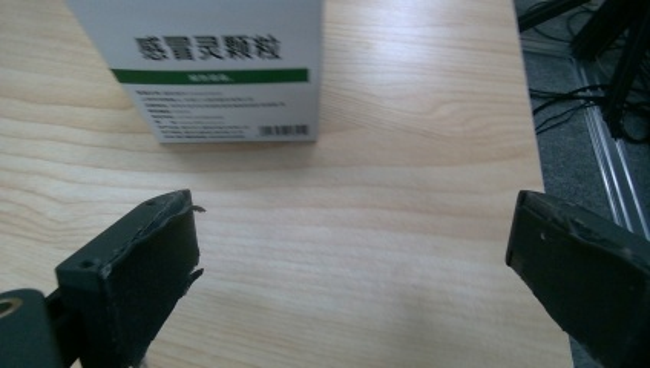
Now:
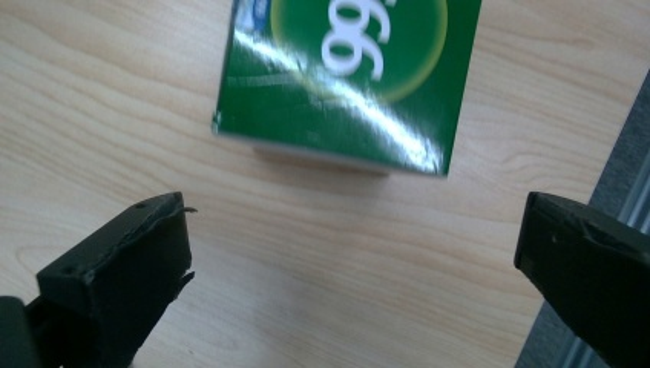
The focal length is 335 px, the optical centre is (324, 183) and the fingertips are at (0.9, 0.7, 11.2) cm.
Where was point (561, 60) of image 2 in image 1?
[443, 36]
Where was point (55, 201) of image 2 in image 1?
out of view
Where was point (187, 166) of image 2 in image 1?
[83, 175]
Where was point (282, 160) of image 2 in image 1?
[193, 149]
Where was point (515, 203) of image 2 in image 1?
[461, 146]
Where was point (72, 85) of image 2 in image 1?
out of view
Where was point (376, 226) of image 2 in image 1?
[314, 195]
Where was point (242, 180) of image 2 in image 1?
[148, 177]
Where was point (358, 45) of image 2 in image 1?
out of view
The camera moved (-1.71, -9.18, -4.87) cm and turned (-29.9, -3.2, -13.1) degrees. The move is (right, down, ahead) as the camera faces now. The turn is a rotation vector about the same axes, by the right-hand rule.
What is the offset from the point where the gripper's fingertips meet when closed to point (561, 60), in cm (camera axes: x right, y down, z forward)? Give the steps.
Same point in image 1: (443, 36)
Lens distortion: small
Corrected for the turn = (443, 36) rotated by (29.9, 3.2, 13.1) degrees = (606, -218)
Disparity in y = -218 - 60 = -278 px
Pixels from centre = -218 - 183 = -401 px
Depth = (focal length * move down - pixels from centre * move ahead) / disparity = (335 * (-9.18) - (-401) * (-4.87)) / (-278) = (-3075.3 - 1952.87) / (-278) = -5028.17 / (-278) = 18.1 cm
Right of the camera: about 13.0 cm
Down from the camera: about -6.7 cm
From the fingertips = (right, down, depth) - fingertips = (13.0, -6.7, 18.1) - (0.9, 0.7, 11.2) = (12.1, -7.4, 6.9) cm
Between the fingers? no
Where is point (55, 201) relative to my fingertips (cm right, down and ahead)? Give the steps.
Same point in image 1: out of view, so can't triangulate
Estimated depth: about 17.3 cm
Right of the camera: about -14.1 cm
Down from the camera: about 0.9 cm
From the fingertips = (right, down, depth) - fingertips = (-14.1, 0.9, 17.3) - (0.9, 0.7, 11.2) = (-15.0, 0.2, 6.1) cm
Between the fingers? no
